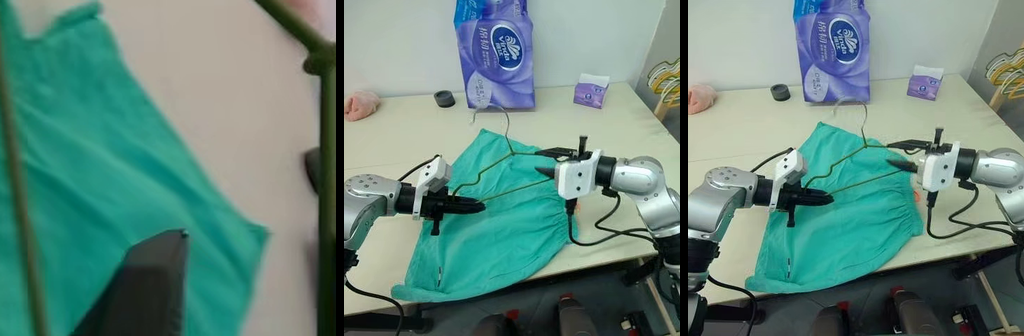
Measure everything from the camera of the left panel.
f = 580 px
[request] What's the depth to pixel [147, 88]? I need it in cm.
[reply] Looks like 44.6cm.
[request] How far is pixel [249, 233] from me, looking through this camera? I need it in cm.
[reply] Somewhere near 47.8cm.
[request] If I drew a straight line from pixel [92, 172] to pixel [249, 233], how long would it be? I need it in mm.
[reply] About 193mm.
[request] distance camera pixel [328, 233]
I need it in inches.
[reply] Pixel [328, 233] sits about 4.1in away.
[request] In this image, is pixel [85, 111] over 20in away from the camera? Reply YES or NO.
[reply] NO.
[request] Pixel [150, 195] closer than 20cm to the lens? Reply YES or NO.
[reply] NO.
